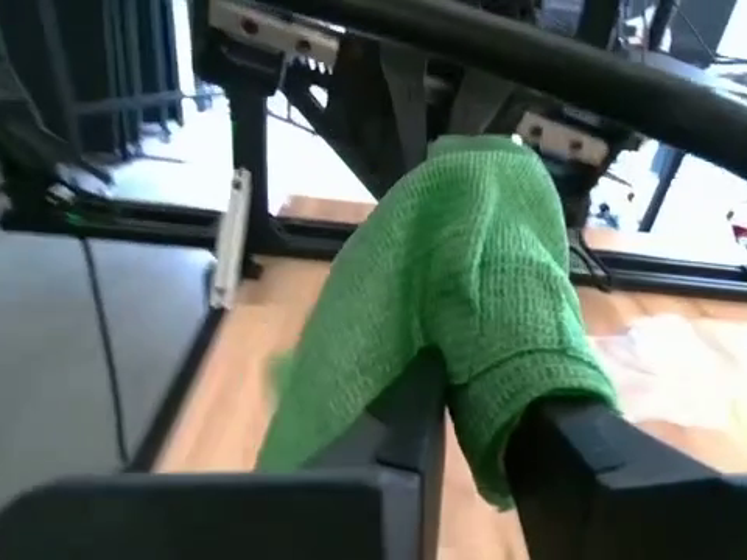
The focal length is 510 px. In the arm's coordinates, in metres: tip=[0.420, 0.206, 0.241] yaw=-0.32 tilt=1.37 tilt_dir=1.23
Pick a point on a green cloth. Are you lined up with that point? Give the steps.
Green cloth: pixel (450, 279)
Where the gripper would land, going straight down: (474, 368)
Error right in the image ≈ -0.009 m
Error up in the image ≈ 0.003 m
Image right, in the arm's axes = (cos(yaw), sin(yaw)) = (cos(-0.32), sin(-0.32)) = (0.949, -0.315)
Image up, in the arm's axes = (-sin(yaw), cos(yaw)) = (0.315, 0.949)
Move = error right × image right + error up × image up = -0.009 × (0.949, -0.315) + 0.003 × (0.315, 0.949) = (-0.008, 0.006) m
Target = tip + move = (0.420, 0.206) + (-0.008, 0.006) = (0.412, 0.212) m
Distance to move = √((-0.008)² + 0.006²) = 0.010 m
Lined up (within 0.02 m)? 0.010 < 0.02, so yes
